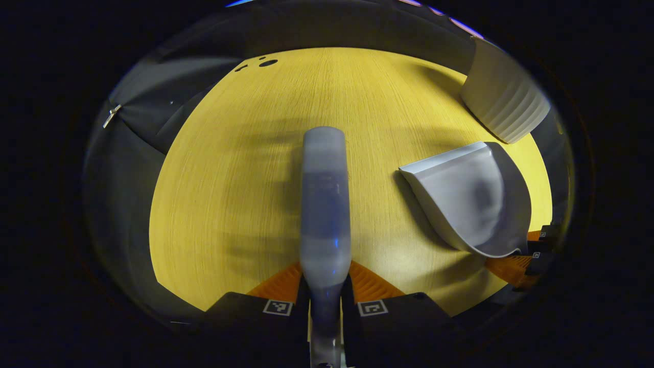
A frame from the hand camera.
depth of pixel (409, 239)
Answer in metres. 0.153m
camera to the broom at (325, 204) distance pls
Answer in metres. 0.115m
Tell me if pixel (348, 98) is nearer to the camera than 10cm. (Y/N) N
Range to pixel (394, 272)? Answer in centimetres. 14.3cm
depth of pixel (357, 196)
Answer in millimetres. 172mm
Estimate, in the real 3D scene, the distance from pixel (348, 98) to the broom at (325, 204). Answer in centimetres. 20.6cm
